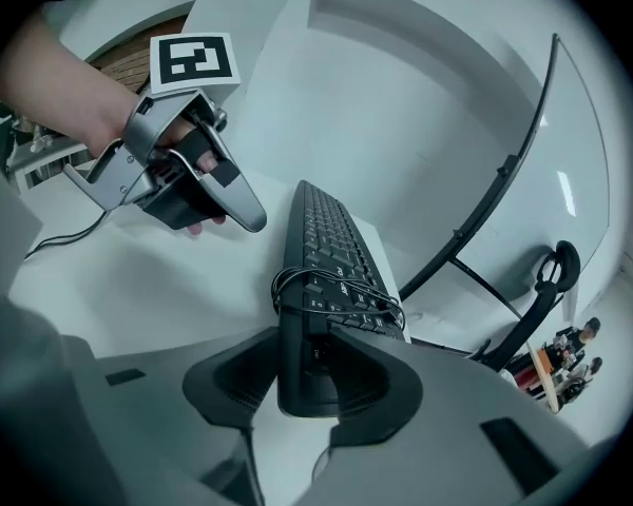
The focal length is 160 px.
Operator: How far away from the viewer does point (268, 218) sit? Roughly is fine. Tell me briefly.
Robot: I'd estimate 27 cm.
Operator: How far away from the viewer does point (232, 302) sit? Roughly is fine. Tell me briefly.
Robot: I'd estimate 14 cm.
Operator: How far away from the viewer does point (419, 129) sit? Roughly is fine. Tell me briefly.
Robot: I'd estimate 43 cm.
Operator: How far away from the viewer does point (350, 132) sit? Roughly is fine. Tell me briefly.
Robot: I'd estimate 48 cm.
Operator: How far away from the viewer does point (298, 156) sit? Roughly is fine. Tell me briefly.
Robot: I'd estimate 55 cm.
Operator: How far away from the viewer does point (312, 284) sit? Roughly is fine. Tell me briefly.
Robot: I'd estimate 14 cm.
